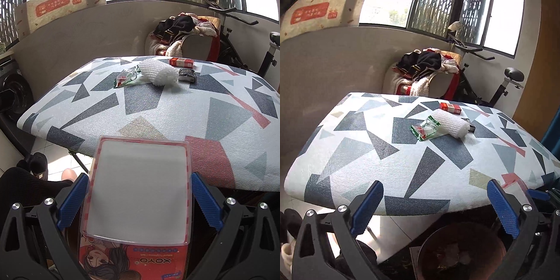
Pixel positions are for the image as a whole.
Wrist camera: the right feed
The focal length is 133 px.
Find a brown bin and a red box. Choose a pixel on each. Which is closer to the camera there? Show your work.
Brown bin: pixel (461, 252), depth ≈ 37.9 cm
Red box: pixel (450, 108), depth ≈ 55.4 cm
Comparison: 37.9 < 55.4
Answer: brown bin
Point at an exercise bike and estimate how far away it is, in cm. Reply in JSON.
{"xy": [498, 94], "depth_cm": 111.1}
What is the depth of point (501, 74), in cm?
121.0
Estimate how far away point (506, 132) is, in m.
0.519
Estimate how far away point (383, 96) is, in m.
0.592
